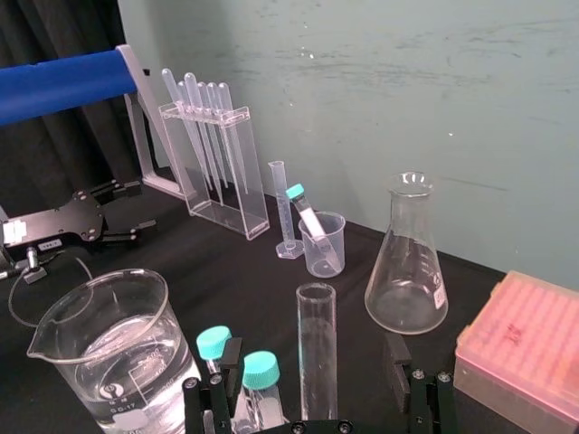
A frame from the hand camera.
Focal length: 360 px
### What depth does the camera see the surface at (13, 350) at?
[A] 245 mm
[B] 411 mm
B

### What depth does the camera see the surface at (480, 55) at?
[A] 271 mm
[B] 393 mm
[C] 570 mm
C

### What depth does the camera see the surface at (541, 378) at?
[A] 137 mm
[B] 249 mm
B

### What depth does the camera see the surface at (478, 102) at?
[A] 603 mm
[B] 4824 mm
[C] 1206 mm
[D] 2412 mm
A

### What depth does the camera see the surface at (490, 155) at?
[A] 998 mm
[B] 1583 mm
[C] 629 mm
C

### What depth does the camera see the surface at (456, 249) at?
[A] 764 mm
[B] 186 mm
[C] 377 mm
A

